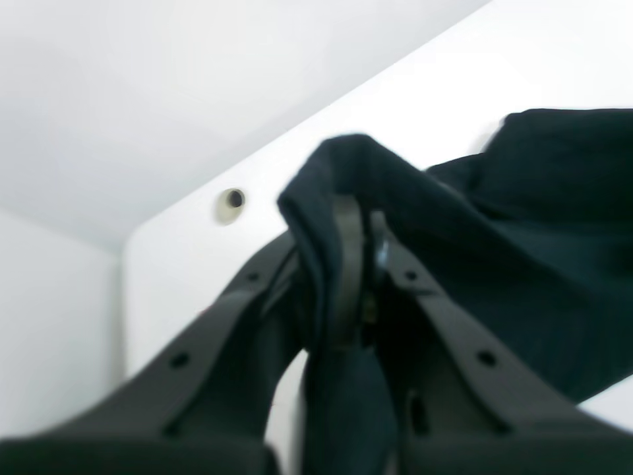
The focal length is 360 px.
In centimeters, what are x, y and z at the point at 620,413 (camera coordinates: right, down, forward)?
(23.8, 13.8, 26.1)

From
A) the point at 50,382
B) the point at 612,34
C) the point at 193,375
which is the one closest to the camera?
the point at 193,375

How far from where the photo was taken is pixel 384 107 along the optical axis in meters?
0.545

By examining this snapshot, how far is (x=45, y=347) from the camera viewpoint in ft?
1.961

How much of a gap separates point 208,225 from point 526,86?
530mm

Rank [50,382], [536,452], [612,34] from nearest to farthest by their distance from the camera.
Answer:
[536,452]
[612,34]
[50,382]

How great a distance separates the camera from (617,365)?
10.15 inches

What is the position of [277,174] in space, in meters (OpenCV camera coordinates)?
(-0.064, -0.106, 0.610)

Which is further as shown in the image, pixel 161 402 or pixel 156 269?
pixel 156 269

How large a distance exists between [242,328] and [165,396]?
21 millimetres

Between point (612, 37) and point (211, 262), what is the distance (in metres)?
0.626

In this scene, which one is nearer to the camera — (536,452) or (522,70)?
(536,452)

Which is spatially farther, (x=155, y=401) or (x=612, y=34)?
(x=612, y=34)

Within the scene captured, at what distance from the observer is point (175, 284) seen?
0.624m

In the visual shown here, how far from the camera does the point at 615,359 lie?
0.844 feet

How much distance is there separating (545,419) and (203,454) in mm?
46

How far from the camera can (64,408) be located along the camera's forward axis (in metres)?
0.587

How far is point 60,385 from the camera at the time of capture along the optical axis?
0.592m

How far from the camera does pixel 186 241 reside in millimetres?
659

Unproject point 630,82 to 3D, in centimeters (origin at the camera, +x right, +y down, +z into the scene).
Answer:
(34.8, -17.2, 37.3)

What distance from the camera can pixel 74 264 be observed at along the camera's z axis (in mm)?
684

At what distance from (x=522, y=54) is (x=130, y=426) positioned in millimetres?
572

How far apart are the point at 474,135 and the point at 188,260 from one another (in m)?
0.493
